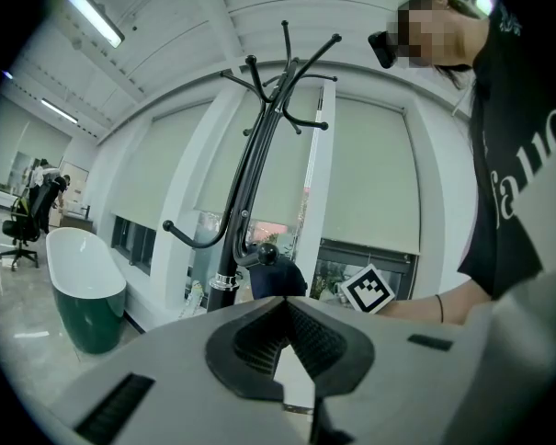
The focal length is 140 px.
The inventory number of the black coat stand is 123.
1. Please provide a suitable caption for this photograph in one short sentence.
A wide-angle view of a bright room with a coat stand, a bathtub and a person at the right.
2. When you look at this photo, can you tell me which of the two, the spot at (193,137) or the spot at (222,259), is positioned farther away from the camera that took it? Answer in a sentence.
Of the spot at (193,137) and the spot at (222,259), the more remote from the camera is the spot at (193,137).
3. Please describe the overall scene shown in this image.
The image shows a bright indoor space with white walls, ceiling lights and tall windows covered by pale blinds. A black coat stand rises in the centre, while a green and white tub and an office chair are at the left. A person in a dark shirt with white lettering stands at the right, and parts of a gripper fill the foreground.
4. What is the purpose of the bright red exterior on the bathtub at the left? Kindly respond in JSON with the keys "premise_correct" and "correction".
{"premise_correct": false, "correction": "The exterior of the bathtub is green, not red."}
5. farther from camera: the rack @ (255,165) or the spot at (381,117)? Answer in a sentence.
Ranking the rack @ (255,165) and the spot at (381,117) by depth, the farther comes out as the spot at (381,117).
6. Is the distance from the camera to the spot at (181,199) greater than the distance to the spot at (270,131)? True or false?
true
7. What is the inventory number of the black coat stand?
It is 123.
